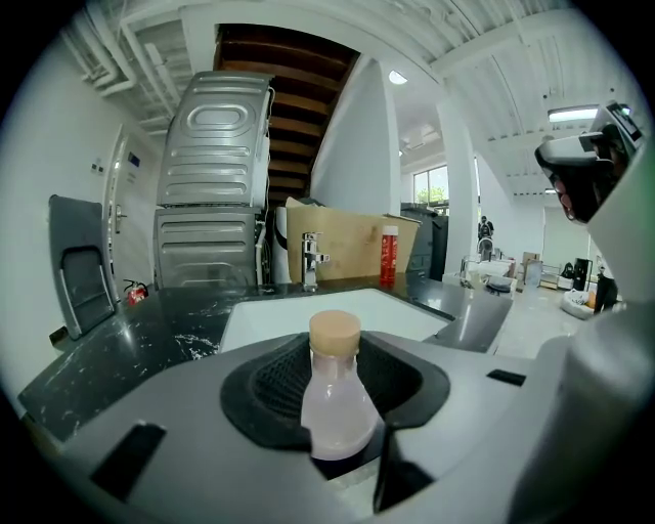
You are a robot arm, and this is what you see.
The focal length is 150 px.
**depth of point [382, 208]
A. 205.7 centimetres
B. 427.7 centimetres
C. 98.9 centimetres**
C

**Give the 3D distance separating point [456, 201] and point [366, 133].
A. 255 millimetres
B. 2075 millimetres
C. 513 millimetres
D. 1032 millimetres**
D

